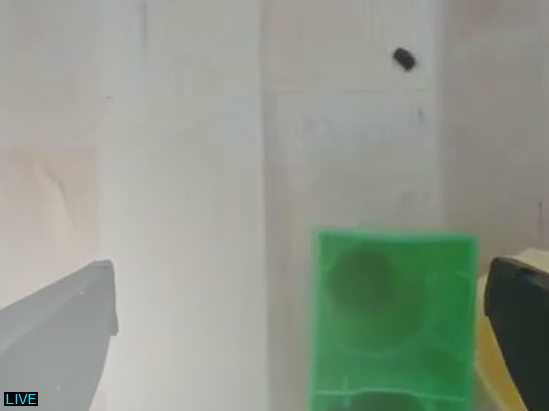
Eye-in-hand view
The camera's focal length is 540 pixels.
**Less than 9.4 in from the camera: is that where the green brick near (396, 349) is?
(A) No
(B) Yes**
(B)

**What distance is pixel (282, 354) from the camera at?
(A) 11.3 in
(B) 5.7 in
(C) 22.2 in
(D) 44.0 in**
(B)

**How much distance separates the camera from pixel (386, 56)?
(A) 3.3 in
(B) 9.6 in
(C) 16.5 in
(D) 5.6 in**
(D)

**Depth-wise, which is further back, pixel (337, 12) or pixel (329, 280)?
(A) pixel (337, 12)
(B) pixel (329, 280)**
(A)

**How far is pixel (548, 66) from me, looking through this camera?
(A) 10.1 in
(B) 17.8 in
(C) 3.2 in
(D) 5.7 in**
(D)

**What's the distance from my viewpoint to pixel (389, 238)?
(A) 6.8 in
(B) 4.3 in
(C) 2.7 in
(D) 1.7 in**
(B)

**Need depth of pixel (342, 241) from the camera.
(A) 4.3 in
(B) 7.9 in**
(A)

